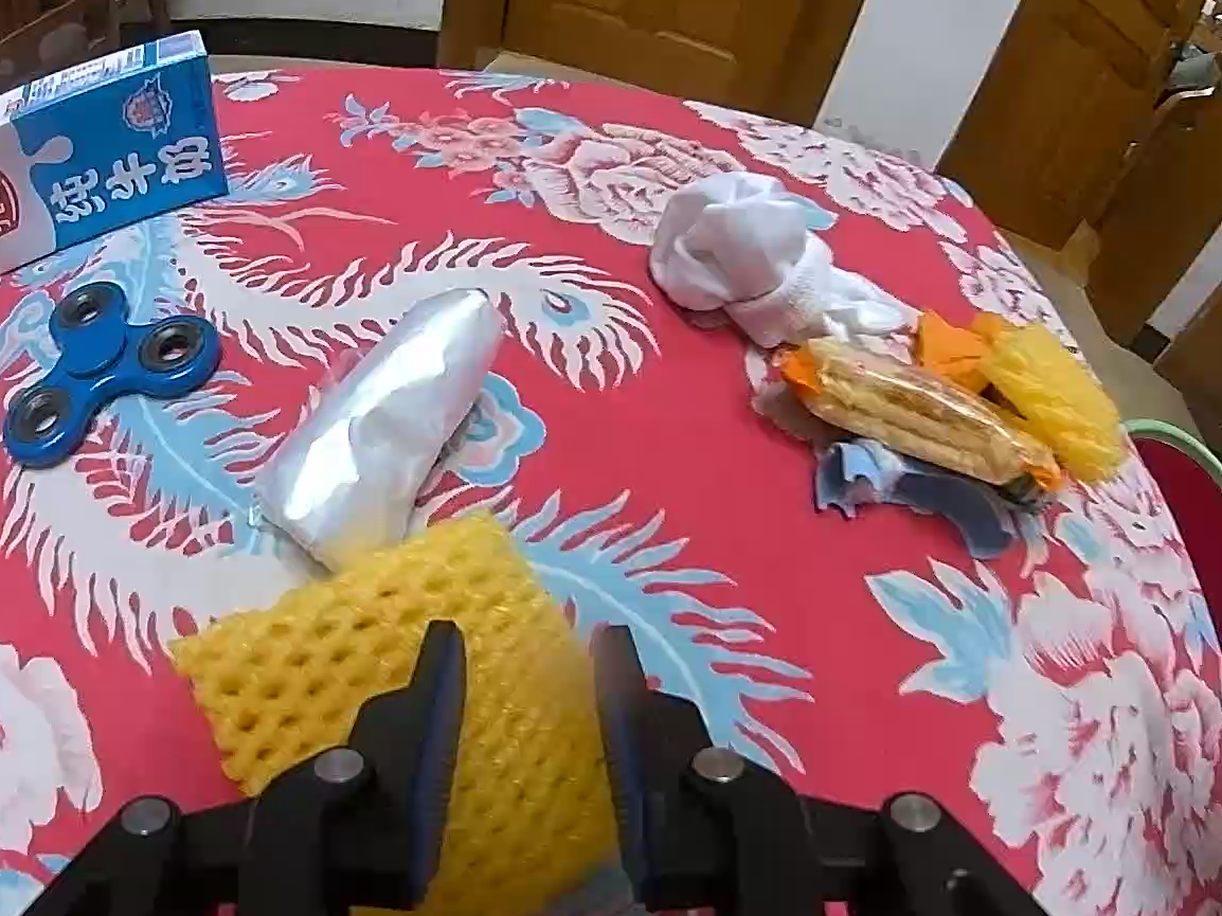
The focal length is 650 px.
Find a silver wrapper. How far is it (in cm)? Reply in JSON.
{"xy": [340, 485], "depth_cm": 13.4}
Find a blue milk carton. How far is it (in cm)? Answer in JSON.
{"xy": [99, 145], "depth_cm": 17.5}
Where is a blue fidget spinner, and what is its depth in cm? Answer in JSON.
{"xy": [110, 356], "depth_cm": 15.7}
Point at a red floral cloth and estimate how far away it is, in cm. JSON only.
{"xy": [952, 666], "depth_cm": 15.3}
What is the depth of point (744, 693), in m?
0.144
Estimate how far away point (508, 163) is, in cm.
25.5
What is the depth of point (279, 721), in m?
0.108
